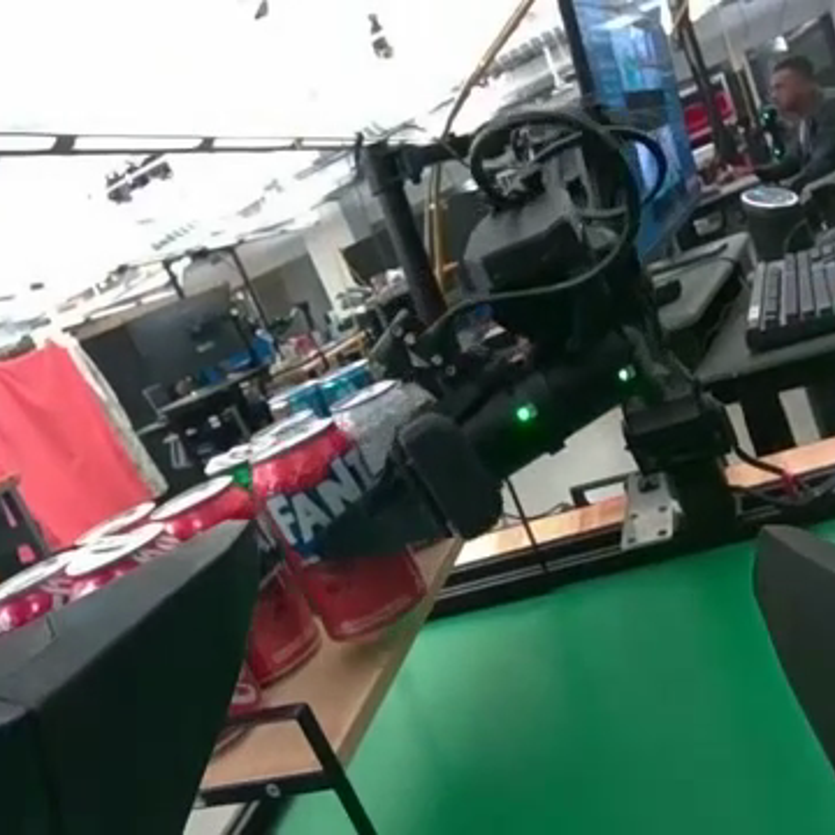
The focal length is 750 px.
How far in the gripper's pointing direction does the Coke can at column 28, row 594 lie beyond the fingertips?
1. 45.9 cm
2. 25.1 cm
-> 2.
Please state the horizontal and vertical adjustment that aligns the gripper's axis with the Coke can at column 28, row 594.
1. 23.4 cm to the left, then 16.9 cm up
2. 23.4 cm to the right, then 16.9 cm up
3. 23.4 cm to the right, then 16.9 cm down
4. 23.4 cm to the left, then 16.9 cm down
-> 4.
